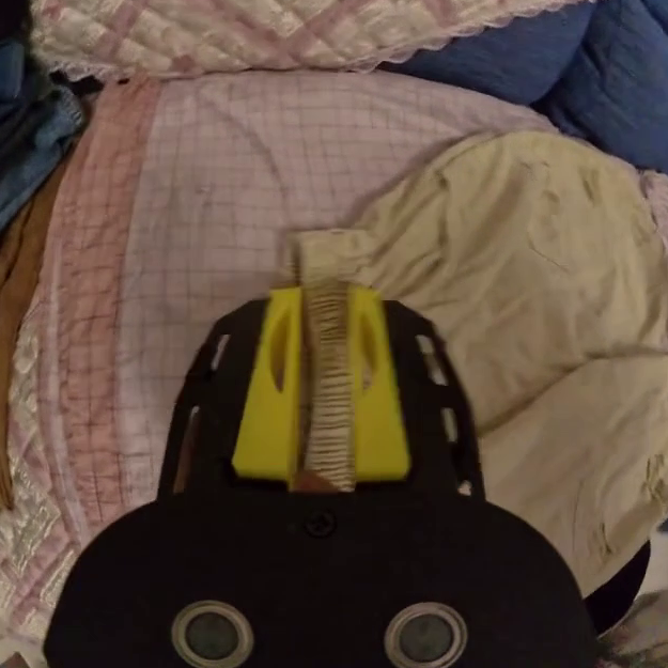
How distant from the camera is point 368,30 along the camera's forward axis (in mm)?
321

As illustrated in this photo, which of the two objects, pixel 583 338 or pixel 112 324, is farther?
pixel 583 338

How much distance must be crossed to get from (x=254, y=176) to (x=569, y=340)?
0.534 meters

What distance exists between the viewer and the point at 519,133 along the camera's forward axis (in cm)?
47.3

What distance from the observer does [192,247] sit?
1.073 ft

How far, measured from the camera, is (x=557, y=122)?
1.866 ft

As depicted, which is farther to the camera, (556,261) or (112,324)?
(556,261)

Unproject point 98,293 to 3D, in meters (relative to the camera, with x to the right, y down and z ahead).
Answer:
(-0.284, -0.041, 0.295)

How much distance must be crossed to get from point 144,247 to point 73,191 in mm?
166

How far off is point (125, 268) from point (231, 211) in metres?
0.152

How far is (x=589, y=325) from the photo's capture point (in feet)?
1.355

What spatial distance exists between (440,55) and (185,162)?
49.2cm

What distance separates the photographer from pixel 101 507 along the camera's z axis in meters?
0.247

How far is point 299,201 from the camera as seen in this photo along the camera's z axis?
1.189ft

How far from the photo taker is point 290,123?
1.246 ft

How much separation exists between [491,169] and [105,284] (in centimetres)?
61.4

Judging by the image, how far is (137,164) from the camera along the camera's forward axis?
331mm

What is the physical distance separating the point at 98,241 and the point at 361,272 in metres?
0.343

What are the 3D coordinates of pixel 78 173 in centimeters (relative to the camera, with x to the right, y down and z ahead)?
(-37.5, -22.0, 29.9)

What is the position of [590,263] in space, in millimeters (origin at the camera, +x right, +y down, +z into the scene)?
(497, -118, 445)

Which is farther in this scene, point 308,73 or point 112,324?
point 308,73
